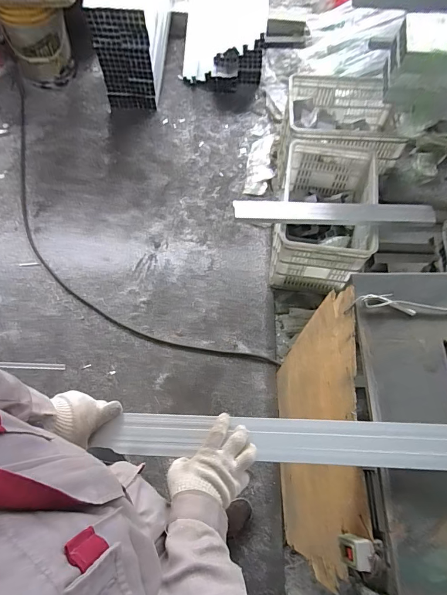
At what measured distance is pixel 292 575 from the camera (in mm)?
1077

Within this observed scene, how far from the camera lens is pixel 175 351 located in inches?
57.71

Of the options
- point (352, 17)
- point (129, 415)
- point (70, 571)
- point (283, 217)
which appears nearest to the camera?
point (70, 571)

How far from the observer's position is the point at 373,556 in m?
0.522

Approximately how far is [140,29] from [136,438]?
174.8 centimetres

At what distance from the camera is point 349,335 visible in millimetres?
728

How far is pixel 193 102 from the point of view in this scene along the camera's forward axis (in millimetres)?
2133

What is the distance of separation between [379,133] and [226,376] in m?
1.153

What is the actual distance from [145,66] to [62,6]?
0.370 metres

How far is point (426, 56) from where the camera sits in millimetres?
1293

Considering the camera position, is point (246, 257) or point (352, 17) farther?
point (352, 17)

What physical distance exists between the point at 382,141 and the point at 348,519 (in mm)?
1524

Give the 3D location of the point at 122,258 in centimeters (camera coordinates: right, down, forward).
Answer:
(-45.7, -13.0, 166.3)

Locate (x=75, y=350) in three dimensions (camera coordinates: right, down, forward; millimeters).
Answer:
(-612, 243, 1436)

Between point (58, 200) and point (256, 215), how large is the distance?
0.958 meters

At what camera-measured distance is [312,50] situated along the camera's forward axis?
224.5 cm

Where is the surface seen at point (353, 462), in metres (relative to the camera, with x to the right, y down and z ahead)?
(0.217, 0.285, 0.561)

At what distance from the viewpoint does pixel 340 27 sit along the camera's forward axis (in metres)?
2.257

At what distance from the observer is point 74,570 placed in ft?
0.569

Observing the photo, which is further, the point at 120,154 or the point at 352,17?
the point at 352,17

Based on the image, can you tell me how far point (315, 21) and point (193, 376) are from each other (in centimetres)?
197.2

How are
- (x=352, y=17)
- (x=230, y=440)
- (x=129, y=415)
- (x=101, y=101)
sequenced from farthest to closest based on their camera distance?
1. (x=352, y=17)
2. (x=101, y=101)
3. (x=129, y=415)
4. (x=230, y=440)

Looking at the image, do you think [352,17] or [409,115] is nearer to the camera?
[409,115]
